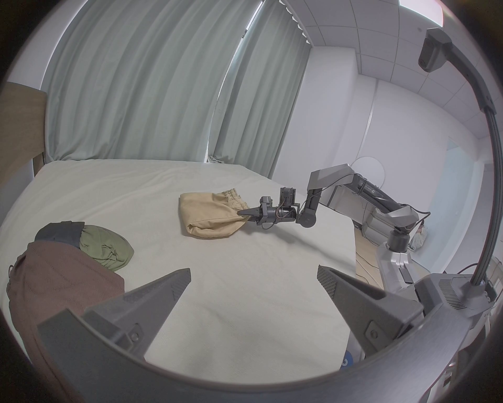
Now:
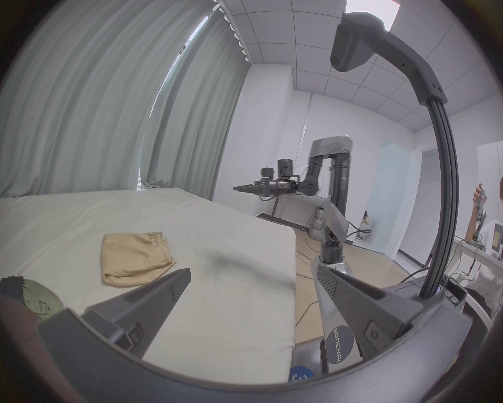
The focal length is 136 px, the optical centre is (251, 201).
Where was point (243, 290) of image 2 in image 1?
[313, 261]
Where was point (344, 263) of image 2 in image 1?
[407, 255]
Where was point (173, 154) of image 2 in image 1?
[239, 133]
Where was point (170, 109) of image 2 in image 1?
[238, 89]
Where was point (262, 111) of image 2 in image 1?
[327, 95]
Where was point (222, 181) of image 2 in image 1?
[282, 164]
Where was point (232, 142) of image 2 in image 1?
[295, 125]
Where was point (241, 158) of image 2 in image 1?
[303, 142]
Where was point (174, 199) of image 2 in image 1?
[240, 174]
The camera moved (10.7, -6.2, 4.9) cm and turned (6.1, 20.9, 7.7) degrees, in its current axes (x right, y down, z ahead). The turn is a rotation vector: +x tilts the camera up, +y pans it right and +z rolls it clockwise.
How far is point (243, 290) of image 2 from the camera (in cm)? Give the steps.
In image 1: (313, 261)
Lens distortion: too large to triangulate
Estimated depth ~ 39.5 cm
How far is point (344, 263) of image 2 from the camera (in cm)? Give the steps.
In image 1: (407, 255)
Lens distortion: too large to triangulate
Estimated depth ~ 39.4 cm
